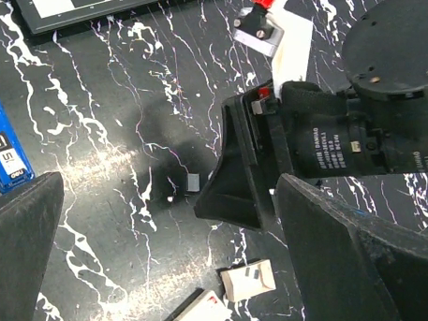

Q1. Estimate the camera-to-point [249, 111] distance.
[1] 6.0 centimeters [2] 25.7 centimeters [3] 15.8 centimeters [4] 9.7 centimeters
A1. 2

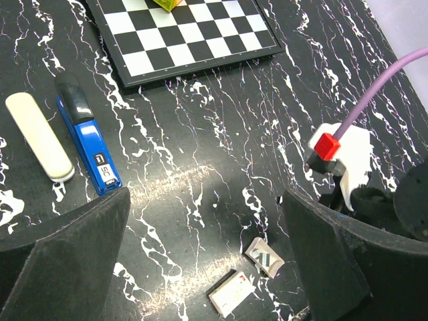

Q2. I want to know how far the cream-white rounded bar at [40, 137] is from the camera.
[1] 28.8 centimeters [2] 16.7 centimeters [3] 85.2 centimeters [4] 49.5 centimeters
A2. 1

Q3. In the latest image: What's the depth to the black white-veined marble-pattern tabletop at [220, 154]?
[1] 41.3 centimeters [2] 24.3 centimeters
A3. 1

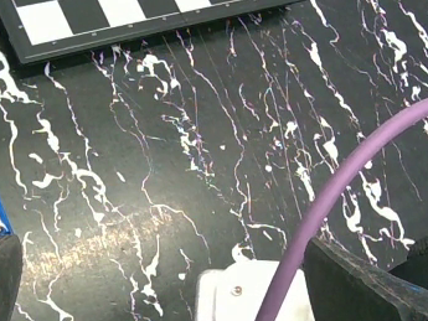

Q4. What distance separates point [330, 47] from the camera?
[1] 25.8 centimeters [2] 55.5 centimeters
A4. 2

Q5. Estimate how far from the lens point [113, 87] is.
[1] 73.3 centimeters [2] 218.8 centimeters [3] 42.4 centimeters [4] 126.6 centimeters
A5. 3

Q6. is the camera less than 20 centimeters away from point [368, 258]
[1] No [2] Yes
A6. 1

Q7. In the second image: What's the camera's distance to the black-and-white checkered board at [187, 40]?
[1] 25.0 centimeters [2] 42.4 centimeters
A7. 2

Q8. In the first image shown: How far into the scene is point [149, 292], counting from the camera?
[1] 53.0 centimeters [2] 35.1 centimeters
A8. 2

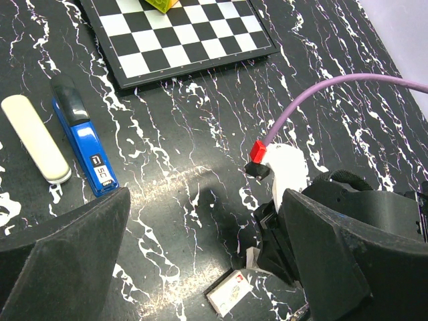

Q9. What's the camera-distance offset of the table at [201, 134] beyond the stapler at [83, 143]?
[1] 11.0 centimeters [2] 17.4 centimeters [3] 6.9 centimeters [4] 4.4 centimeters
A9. 1

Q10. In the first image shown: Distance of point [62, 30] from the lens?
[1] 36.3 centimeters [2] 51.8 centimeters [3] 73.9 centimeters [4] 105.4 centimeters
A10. 1

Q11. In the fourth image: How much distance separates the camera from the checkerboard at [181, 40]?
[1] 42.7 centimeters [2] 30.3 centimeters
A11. 1

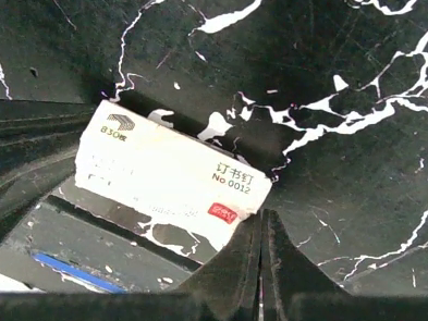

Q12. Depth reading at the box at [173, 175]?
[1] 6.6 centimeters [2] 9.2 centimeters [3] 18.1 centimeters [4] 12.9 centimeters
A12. 4

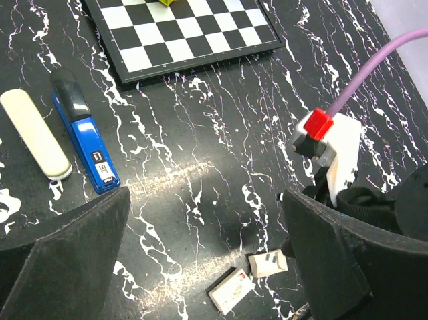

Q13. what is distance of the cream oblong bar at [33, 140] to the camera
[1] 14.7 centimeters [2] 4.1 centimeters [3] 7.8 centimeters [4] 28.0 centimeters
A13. 4

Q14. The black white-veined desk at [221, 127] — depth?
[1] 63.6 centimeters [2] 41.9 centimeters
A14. 2

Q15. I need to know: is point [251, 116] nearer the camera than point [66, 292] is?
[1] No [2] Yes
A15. 1

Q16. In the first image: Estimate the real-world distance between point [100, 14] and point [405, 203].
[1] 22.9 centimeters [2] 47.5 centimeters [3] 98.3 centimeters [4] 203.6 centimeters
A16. 2

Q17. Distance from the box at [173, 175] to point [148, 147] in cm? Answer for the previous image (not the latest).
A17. 1.1 centimeters

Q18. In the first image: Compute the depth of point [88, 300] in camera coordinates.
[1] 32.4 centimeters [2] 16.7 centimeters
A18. 1

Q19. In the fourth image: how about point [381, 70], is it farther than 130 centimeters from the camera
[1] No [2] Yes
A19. 1

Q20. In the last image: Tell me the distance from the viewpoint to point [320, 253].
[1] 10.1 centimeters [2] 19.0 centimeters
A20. 1

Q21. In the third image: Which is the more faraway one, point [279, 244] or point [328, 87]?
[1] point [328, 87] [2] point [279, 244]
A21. 1

